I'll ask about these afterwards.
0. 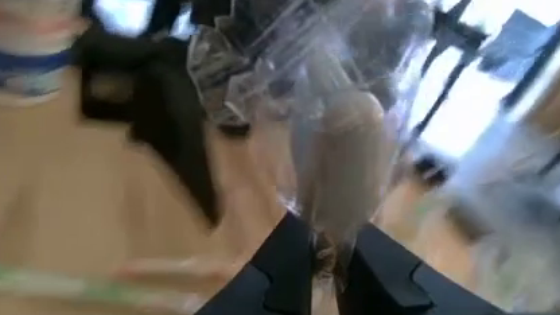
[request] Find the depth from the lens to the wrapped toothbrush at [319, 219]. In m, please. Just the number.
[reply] 0.09
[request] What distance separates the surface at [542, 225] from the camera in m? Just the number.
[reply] 3.08
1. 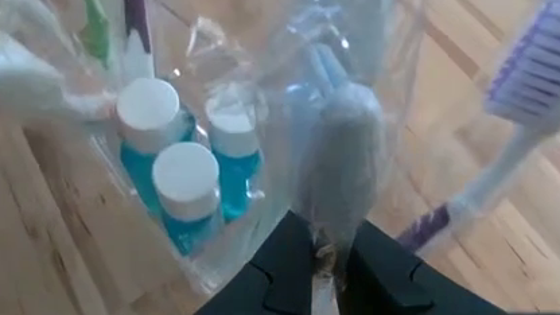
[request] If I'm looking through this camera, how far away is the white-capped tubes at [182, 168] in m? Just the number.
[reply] 0.15
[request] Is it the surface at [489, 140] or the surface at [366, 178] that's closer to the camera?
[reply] surface at [366, 178]
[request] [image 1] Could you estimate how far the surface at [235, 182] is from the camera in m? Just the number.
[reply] 0.17
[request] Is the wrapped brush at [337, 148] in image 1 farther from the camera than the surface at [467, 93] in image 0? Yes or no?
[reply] No
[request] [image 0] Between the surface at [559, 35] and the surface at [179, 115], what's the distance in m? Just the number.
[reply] 4.28
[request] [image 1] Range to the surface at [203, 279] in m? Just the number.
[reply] 0.21
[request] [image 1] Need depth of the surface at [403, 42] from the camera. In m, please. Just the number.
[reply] 0.29
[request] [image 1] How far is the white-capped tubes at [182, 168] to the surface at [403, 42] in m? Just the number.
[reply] 0.20
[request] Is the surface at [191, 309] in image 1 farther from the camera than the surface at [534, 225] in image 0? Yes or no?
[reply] No
